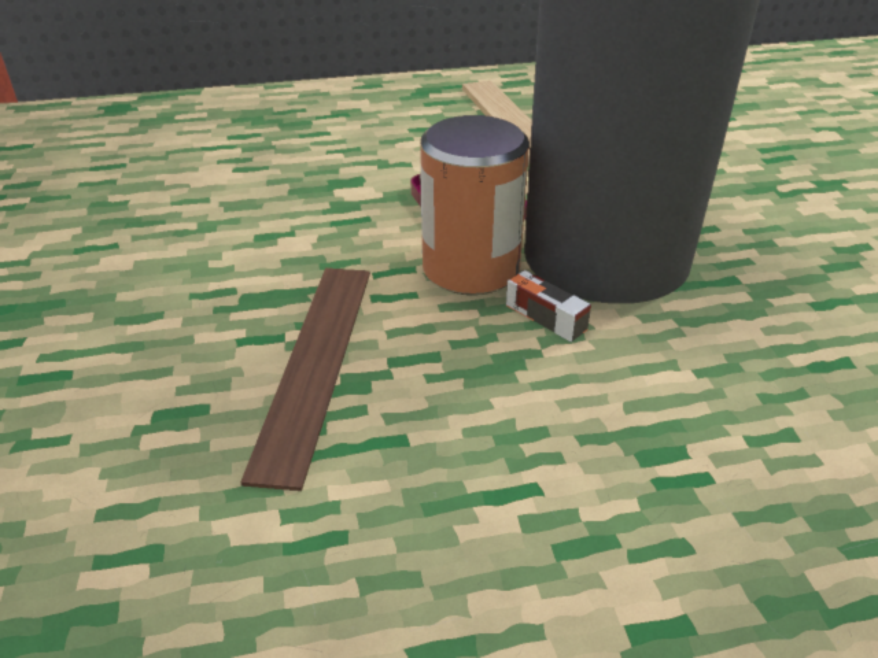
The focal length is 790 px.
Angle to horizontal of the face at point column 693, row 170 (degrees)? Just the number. 89
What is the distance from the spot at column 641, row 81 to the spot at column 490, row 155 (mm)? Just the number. 103
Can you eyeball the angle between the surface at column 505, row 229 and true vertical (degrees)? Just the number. 0
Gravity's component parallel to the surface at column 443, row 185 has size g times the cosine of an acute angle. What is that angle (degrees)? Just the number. 0
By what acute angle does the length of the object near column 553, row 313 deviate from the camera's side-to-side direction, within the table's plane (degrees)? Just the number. 45
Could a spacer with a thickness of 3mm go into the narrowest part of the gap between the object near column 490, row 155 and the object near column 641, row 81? Yes.
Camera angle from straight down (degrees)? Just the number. 51
